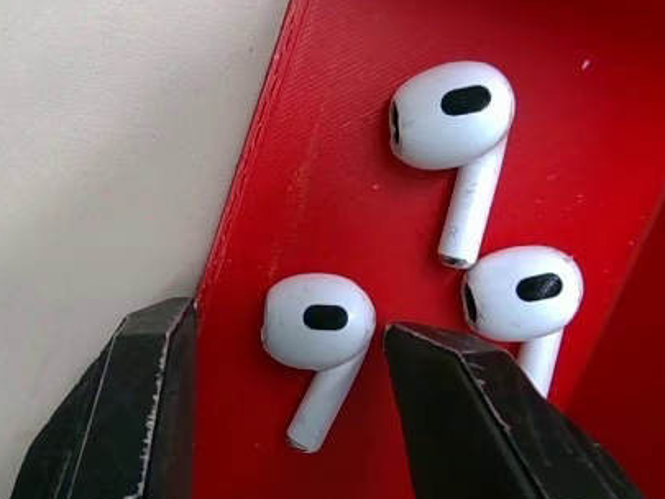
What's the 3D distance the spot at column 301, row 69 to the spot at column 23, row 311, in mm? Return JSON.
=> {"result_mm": 57}
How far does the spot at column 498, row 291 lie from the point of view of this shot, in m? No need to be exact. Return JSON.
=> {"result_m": 0.10}
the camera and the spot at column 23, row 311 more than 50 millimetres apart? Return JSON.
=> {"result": true}
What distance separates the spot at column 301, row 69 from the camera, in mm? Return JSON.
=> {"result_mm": 100}
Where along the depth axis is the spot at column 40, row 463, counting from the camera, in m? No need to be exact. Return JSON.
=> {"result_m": 0.06}
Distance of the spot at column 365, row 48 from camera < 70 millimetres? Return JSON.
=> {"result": false}
